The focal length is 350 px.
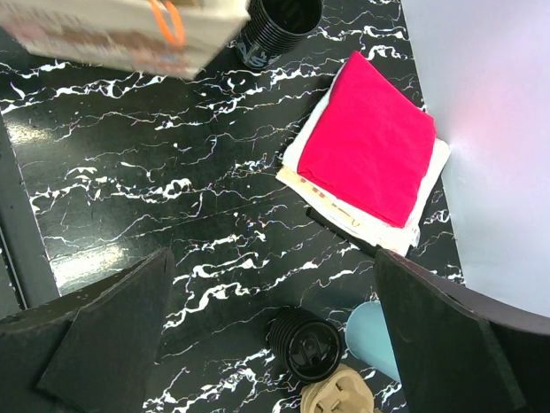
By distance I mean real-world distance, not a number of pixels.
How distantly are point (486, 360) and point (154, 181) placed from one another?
1.591 ft

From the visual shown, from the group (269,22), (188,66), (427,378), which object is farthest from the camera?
(188,66)

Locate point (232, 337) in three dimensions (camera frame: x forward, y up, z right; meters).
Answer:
(0.534, -0.202, -0.066)

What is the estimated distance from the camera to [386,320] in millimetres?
132

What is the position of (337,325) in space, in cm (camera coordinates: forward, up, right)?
(60.8, -21.0, 11.1)

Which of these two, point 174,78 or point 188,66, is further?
point 174,78

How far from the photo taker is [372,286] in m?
0.64

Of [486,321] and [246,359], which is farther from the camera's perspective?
[246,359]

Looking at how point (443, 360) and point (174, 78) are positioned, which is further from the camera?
point (174, 78)

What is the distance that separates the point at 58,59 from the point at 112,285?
0.48m

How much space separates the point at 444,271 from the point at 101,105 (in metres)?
0.69

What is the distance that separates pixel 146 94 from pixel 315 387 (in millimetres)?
502

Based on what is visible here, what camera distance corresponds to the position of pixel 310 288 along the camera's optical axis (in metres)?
0.59

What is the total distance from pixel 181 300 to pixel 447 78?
0.61 m

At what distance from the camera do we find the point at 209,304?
1.713 ft

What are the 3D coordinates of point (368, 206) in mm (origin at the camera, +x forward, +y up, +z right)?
(575, -1, 156)

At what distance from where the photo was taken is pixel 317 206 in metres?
0.59

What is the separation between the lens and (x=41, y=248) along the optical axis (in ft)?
1.46

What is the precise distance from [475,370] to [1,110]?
0.55 meters

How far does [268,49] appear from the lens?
18.65 inches

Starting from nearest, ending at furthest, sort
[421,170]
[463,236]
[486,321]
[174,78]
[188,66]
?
[486,321], [188,66], [174,78], [421,170], [463,236]

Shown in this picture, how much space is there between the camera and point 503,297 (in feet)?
2.18

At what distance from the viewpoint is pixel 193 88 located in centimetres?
52.4
